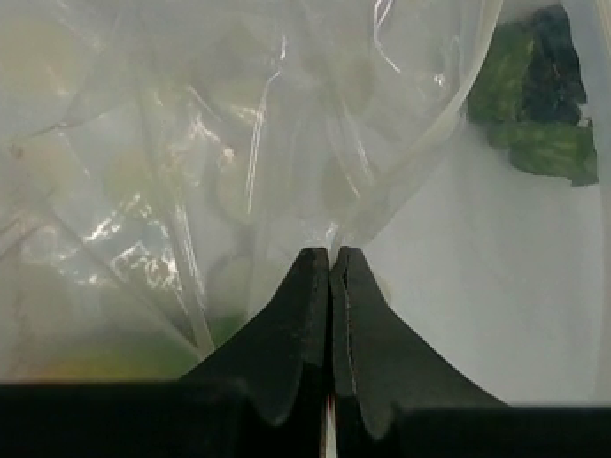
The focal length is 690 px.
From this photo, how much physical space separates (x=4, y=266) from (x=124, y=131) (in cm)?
6.2

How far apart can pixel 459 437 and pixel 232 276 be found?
24.1 centimetres

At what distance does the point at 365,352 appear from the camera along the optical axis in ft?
0.295

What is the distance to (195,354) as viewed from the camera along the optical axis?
259 millimetres

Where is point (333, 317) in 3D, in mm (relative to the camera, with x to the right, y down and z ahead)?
(4, 13, 106)

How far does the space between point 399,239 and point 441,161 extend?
0.158 feet

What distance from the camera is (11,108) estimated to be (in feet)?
0.763

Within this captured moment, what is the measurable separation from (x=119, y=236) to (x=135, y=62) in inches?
2.54

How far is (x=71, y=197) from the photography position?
0.242 m

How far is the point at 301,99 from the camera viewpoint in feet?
0.953

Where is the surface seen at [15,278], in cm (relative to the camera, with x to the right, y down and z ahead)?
(-9.6, 1.6, 23.2)

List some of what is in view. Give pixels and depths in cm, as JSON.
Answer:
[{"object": "bag", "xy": [105, 106], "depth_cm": 24.9}]

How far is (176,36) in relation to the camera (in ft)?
0.863

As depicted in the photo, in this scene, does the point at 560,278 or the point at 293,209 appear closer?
the point at 293,209

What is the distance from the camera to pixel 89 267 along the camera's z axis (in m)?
0.244

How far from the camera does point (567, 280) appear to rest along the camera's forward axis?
397 millimetres

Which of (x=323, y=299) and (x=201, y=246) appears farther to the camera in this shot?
(x=201, y=246)
